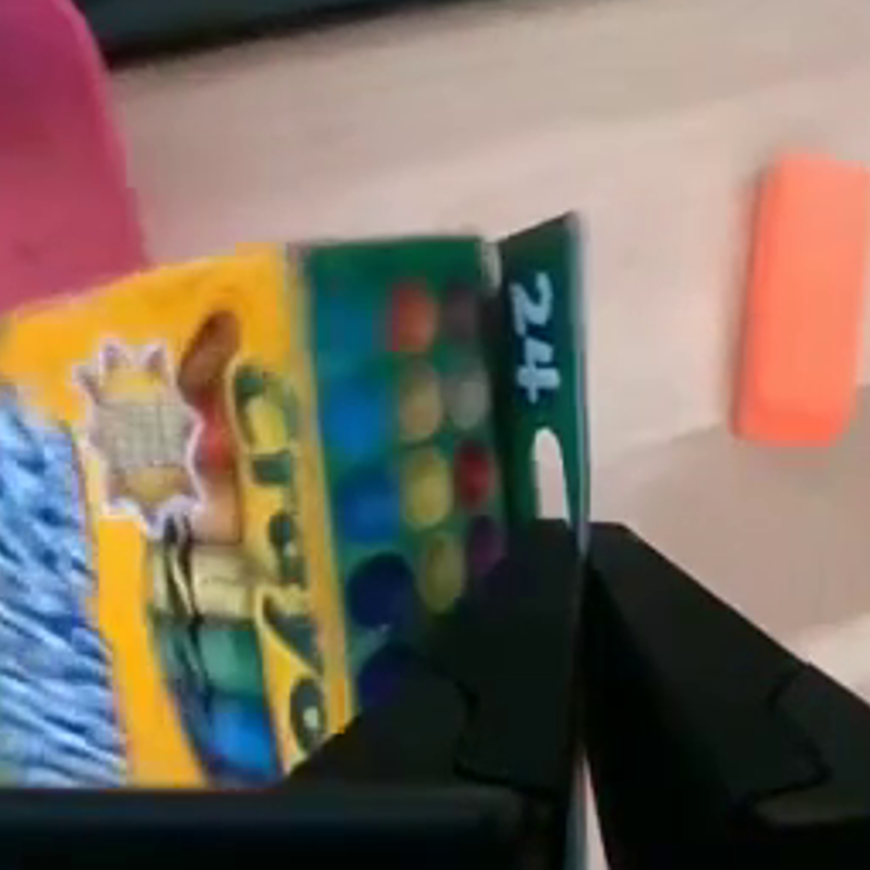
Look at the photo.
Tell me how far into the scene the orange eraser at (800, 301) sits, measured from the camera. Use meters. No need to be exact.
0.23
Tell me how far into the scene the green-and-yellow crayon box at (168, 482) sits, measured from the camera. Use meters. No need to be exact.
0.11
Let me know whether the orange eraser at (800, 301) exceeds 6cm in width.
No
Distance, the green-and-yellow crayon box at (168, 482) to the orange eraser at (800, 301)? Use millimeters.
155
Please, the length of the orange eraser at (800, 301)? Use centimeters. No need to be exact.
6
